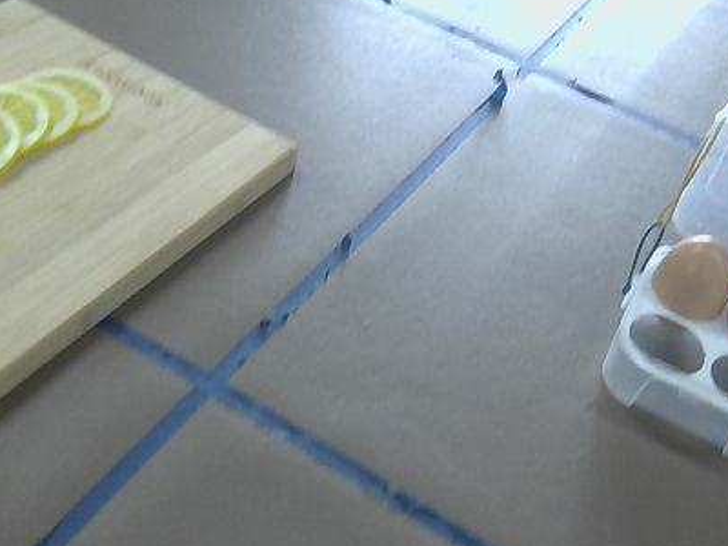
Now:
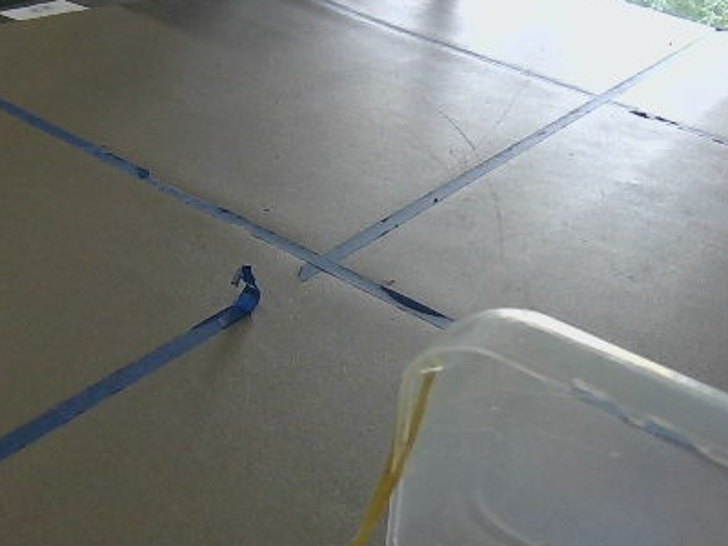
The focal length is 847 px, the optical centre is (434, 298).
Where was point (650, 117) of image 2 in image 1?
out of view
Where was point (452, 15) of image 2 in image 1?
out of view
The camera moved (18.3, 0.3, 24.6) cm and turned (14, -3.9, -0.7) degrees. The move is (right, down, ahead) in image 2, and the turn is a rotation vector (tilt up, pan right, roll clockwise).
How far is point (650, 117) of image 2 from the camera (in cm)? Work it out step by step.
Same point in image 1: out of view, so can't triangulate
Depth ≈ 74.3 cm
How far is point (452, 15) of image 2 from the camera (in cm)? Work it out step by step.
Same point in image 1: out of view, so can't triangulate
Depth ≈ 92.6 cm
